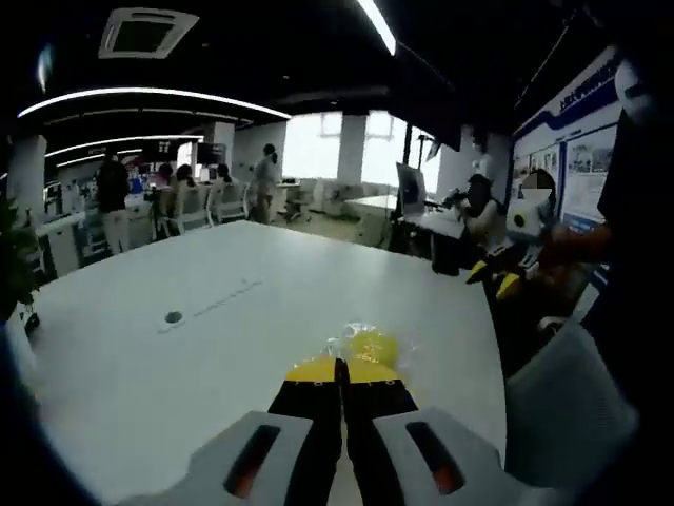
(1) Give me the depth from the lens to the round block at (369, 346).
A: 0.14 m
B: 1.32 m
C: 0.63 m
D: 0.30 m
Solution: D
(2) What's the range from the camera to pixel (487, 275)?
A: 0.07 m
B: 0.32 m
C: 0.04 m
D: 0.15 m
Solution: B
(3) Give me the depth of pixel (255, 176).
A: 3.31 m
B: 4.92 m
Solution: A
